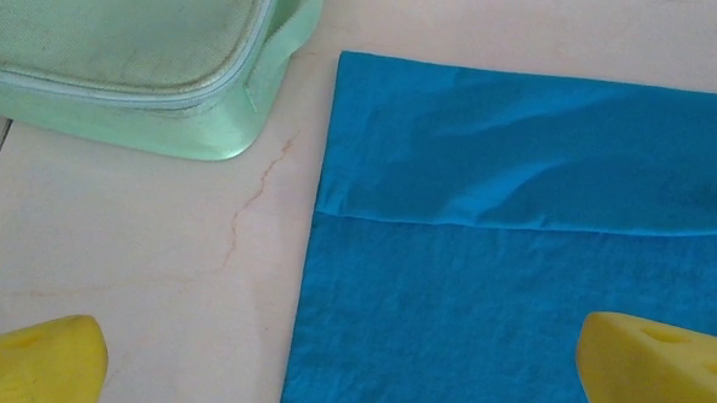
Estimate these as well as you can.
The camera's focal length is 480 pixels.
Input: If we cropped this photo down to only its left half, would the part of the blue cloth at x=495, y=206 still be in it?
Options: yes | no
Output: no
Input: To get rid of the part of the blue cloth at x=495, y=206 with a single half-width crop, which side should I cut away, right or left?
Options: right | left
Output: right
